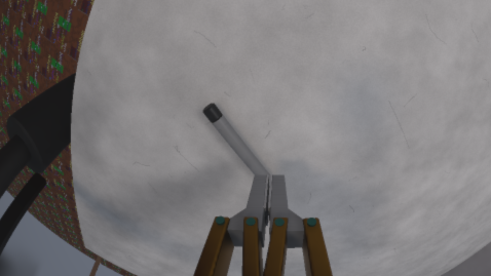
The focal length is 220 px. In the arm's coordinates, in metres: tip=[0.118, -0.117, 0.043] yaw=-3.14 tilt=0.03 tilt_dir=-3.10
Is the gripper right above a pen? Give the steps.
Pen: pixel (234, 140)
Going straight down, the gripper lands at: (271, 148)
Error right in the image ≈ -0.025 m
Error up in the image ≈ 0.015 m
Image right, in the arm's axes = (cos(yaw), sin(yaw)) = (cos(-3.14), sin(-3.14)) = (-1.000, -0.002)
Image up, in the arm's axes = (-sin(yaw), cos(yaw)) = (0.002, -1.000)
Move = error right · image right + error up · image up = -0.025 · (-1.000, -0.002) + 0.015 · (0.002, -1.000) = (0.025, -0.015) m
Target = tip + move = (0.118, -0.117) + (0.025, -0.015) = (0.143, -0.132) m
Distance to move = √(0.025² + (-0.015)²) = 0.029 m
Lined up (within 0.02 m)? 0.029 ≥ 0.02, so no
